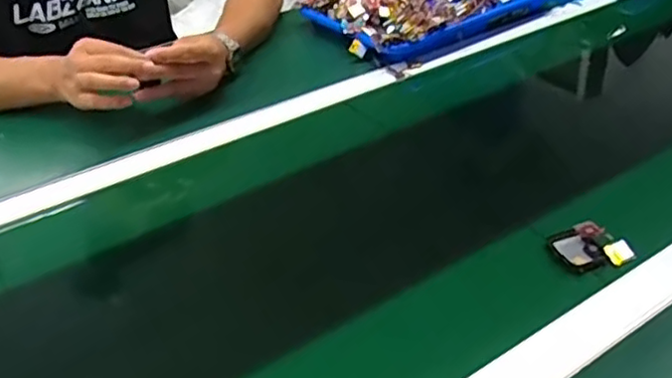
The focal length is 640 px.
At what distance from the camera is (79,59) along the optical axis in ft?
2.360

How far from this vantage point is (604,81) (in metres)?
2.241

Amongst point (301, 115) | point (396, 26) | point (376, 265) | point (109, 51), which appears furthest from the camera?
point (376, 265)

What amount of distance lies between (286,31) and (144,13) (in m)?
0.246

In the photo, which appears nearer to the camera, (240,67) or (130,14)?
(240,67)

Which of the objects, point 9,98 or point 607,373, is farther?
point 9,98

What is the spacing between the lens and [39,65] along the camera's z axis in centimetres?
77.2

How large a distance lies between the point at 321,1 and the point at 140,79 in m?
0.343

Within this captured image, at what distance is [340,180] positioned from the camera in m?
1.435

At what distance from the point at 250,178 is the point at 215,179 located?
4.4 cm

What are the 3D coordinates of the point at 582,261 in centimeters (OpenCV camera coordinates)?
(20.8, 6.1, 53.8)

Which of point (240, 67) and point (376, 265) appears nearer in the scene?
point (240, 67)

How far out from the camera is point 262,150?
2.692 feet

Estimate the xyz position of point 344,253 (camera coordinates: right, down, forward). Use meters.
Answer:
(0.019, 0.142, 1.434)

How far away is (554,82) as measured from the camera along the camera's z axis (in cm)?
238.0

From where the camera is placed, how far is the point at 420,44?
32.80 inches

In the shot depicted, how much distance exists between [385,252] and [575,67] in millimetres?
1254

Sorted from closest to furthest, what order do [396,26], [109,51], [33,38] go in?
[109,51] → [396,26] → [33,38]

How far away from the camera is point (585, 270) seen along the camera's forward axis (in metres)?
0.528

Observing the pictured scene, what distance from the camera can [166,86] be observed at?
0.751m

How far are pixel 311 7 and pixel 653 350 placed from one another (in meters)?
0.695

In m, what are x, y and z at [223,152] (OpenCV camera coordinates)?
(-0.140, -0.045, 0.807)

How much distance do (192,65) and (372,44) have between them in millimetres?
238
